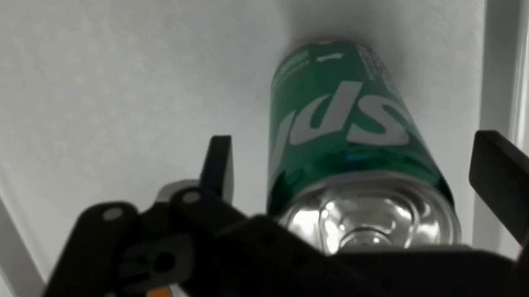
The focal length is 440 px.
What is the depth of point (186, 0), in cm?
20.2
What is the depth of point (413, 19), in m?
0.203
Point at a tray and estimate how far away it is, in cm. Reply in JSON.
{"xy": [95, 10], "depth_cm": 20.5}
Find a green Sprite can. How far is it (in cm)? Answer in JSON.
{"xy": [360, 195], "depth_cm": 11.9}
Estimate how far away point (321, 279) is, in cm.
7.8
